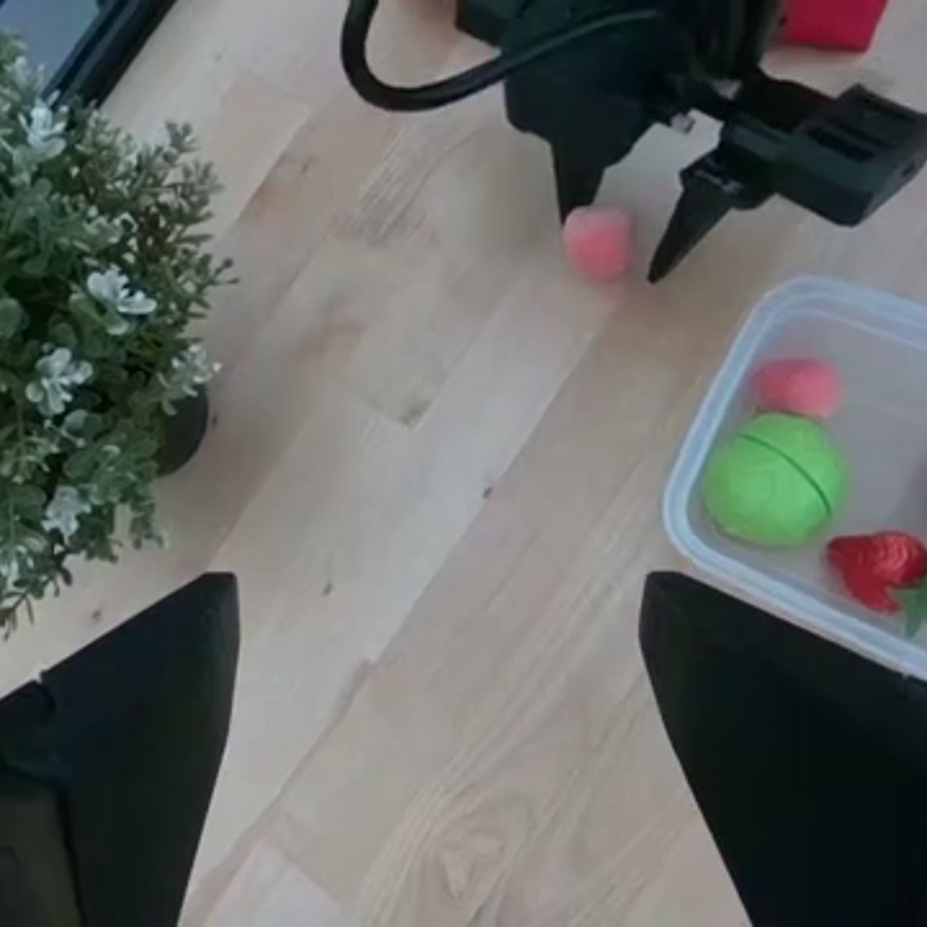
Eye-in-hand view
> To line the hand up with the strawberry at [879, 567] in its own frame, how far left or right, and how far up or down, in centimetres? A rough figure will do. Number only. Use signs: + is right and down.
[18, 8]
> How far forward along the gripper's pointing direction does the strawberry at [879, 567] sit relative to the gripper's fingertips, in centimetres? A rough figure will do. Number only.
19
